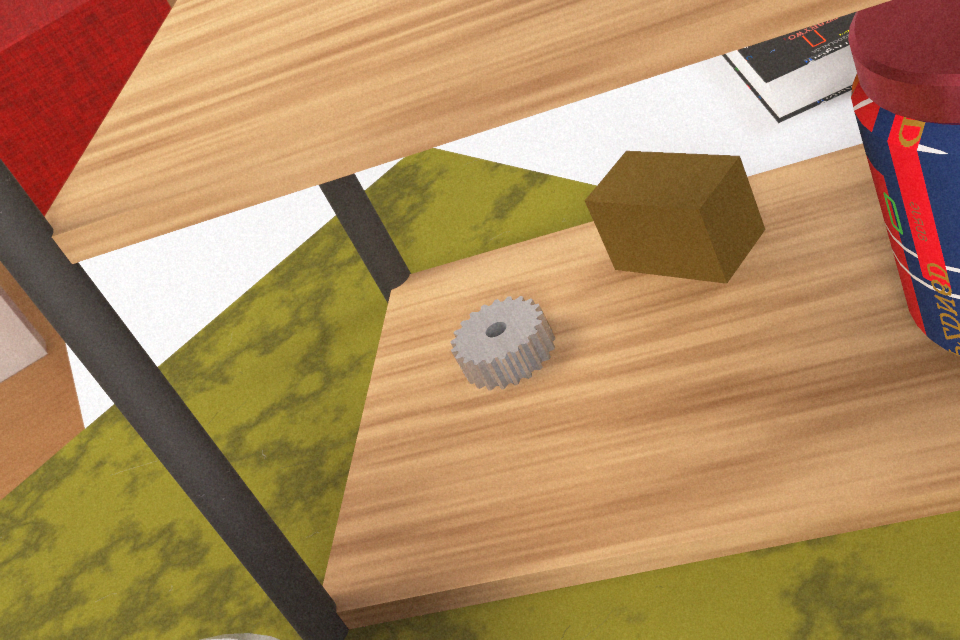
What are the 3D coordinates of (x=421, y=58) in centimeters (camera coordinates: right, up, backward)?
(-1.4, 6.2, -30.3)

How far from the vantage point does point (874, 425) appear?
14.47 inches

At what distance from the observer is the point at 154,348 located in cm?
59.1

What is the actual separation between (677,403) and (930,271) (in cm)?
9.3

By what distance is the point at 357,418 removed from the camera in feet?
1.59

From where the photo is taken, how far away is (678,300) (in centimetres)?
44.7

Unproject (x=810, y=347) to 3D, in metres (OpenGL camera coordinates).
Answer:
(0.105, -0.009, -0.402)

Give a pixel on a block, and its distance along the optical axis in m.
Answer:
(677, 214), 0.432 m

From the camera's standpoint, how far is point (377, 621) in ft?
1.31

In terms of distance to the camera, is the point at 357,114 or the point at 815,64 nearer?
the point at 357,114

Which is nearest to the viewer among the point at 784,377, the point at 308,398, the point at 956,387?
the point at 956,387

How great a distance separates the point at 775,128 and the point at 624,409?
0.549 feet

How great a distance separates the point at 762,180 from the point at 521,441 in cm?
14.3

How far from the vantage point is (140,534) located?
1.596 ft

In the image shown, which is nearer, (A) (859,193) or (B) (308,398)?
(A) (859,193)

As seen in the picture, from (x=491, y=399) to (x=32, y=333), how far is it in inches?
96.03

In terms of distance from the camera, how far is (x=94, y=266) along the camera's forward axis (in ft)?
2.25

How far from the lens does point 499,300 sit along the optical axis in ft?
1.61
